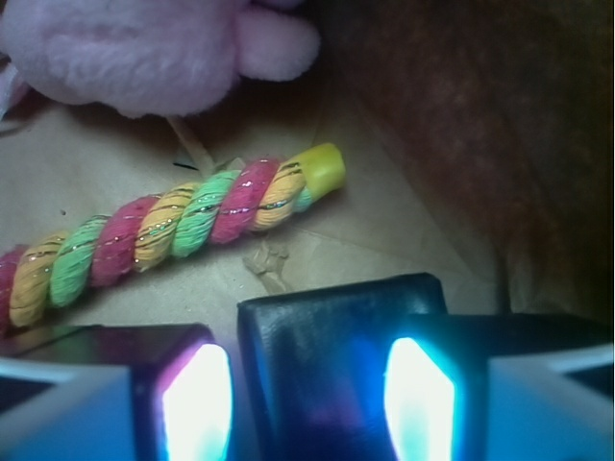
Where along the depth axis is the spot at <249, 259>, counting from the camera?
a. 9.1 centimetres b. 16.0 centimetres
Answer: a. 9.1 centimetres
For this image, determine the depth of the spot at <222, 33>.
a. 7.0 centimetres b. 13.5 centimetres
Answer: a. 7.0 centimetres
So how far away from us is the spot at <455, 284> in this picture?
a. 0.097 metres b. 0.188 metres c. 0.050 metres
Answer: a. 0.097 metres
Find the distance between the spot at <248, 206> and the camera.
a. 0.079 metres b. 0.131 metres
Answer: a. 0.079 metres
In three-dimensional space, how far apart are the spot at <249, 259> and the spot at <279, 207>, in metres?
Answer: 0.019 metres
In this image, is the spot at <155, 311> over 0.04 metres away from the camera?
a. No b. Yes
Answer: b. Yes
